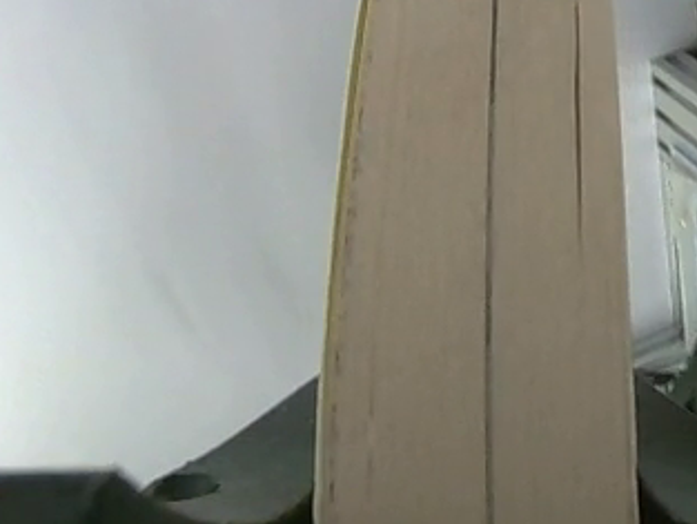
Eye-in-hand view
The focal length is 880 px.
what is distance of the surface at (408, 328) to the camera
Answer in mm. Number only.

75

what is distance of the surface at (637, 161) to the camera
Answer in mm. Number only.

694

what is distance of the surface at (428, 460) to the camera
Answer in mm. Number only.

72

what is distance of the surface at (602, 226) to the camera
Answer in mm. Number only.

75

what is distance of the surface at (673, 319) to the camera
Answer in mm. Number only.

785

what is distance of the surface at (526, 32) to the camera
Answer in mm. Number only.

80

